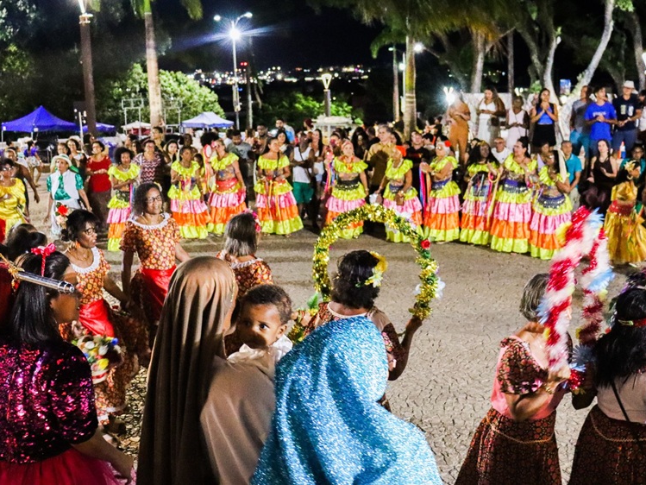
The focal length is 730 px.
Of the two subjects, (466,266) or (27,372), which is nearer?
(27,372)

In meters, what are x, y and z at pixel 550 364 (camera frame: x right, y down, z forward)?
(0.99, 0.53, 3.20)

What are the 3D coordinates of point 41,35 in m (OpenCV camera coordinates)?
(-12.41, -9.12, 32.43)

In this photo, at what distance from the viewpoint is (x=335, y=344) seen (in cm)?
208

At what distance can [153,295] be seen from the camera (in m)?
6.20

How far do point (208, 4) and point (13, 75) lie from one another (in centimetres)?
2022

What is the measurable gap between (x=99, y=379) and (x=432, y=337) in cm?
384

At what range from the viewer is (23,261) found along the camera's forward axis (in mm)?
3647

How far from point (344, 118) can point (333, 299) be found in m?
21.9

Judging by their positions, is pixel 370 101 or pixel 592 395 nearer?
pixel 592 395

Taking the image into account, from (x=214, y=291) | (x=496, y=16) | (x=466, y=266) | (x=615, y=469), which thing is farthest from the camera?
(x=496, y=16)

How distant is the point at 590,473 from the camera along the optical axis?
3.50m

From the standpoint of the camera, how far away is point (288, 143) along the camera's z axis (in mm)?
15409

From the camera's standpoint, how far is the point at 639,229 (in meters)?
10.1

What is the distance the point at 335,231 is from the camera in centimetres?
444

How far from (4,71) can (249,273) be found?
30.0 m

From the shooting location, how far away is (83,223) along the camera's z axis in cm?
540

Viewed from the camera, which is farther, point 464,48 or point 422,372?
point 464,48

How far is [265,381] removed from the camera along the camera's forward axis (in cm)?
252

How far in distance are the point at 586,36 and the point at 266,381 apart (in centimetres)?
3477

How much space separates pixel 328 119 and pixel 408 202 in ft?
37.6

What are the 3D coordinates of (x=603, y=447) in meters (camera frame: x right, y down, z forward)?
(1.31, 0.96, 3.43)

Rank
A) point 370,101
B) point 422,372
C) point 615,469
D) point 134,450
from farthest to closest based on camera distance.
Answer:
1. point 370,101
2. point 422,372
3. point 134,450
4. point 615,469
